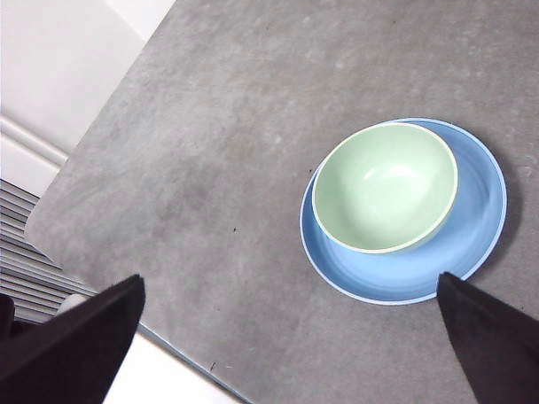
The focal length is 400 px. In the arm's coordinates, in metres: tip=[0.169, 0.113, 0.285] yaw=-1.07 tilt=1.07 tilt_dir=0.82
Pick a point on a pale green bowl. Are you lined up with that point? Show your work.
Pale green bowl: at (385, 187)
Going straight down, the gripper lands at: (461, 400)
Gap right in the picture ~ -0.027 m
Gap up in the picture ~ 0.201 m
Picture right, in the arm's axes = (cos(yaw), sin(yaw)) = (cos(-1.07), sin(-1.07)) = (0.480, -0.877)
Picture up, in the arm's axes = (-sin(yaw), cos(yaw)) = (0.877, 0.480)
Move = gap right * picture right + gap up * picture up = -0.027 * (0.480, -0.877) + 0.201 * (0.877, 0.480) = (0.163, 0.120) m
New position = tip + move = (0.169, 0.113) + (0.163, 0.120) = (0.332, 0.233) m
Distance to move = sqrt(0.163**2 + 0.120**2) = 0.202 m
Lined up (within 0.02 m)? 0.202 >= 0.02, so no
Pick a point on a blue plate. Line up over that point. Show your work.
Blue plate: at (391, 279)
Going straight down, the gripper lands at: (461, 400)
Gap right in the picture ~ -0.037 m
Gap up in the picture ~ 0.103 m
Picture right, in the arm's axes = (cos(yaw), sin(yaw)) = (cos(-1.07), sin(-1.07)) = (0.480, -0.877)
Picture up, in the arm's axes = (-sin(yaw), cos(yaw)) = (0.877, 0.480)
Move = gap right * picture right + gap up * picture up = -0.037 * (0.480, -0.877) + 0.103 * (0.877, 0.480) = (0.073, 0.082) m
New position = tip + move = (0.169, 0.113) + (0.073, 0.082) = (0.242, 0.195) m
Distance to move = sqrt(0.073**2 + 0.082**2) = 0.110 m
Lined up before moving (within 0.02 m)? 0.110 >= 0.02, so no
